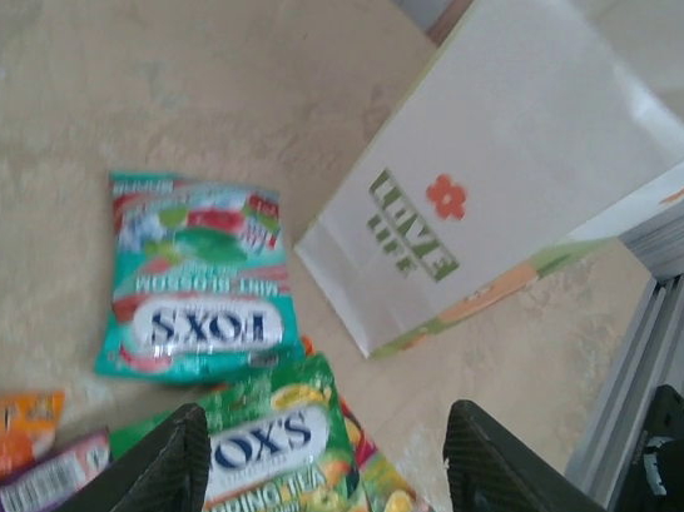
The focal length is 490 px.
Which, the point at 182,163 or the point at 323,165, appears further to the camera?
the point at 323,165

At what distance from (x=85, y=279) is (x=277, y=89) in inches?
10.51

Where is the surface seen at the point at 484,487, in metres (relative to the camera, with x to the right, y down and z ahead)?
(0.022, 0.037, 0.078)

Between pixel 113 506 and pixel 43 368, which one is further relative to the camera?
pixel 43 368

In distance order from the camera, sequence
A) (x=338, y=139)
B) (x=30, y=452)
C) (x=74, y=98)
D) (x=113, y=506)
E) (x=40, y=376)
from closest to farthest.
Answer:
1. (x=113, y=506)
2. (x=30, y=452)
3. (x=40, y=376)
4. (x=74, y=98)
5. (x=338, y=139)

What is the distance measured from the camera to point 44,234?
32.3 cm

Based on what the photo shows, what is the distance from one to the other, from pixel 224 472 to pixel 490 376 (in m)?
0.26

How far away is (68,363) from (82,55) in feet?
0.86

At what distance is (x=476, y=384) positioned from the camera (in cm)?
43.0

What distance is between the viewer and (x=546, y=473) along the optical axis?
0.07m

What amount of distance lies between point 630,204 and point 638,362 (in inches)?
15.89

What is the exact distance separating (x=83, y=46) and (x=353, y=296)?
0.31 meters

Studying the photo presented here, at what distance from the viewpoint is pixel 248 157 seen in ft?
1.41

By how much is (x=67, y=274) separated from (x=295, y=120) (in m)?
0.26

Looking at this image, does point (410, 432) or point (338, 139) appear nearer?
point (410, 432)

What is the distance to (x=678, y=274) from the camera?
0.68 meters

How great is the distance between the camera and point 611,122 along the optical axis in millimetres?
207

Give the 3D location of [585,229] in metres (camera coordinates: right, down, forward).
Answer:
(0.118, -0.013, 0.241)

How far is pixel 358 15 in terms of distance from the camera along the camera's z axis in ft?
1.98

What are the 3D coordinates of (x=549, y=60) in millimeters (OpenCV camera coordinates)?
(88, -84, 211)

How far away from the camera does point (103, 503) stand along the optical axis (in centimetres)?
6.1

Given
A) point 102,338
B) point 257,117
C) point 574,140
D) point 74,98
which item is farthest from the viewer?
point 257,117

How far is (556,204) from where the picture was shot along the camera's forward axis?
238 millimetres
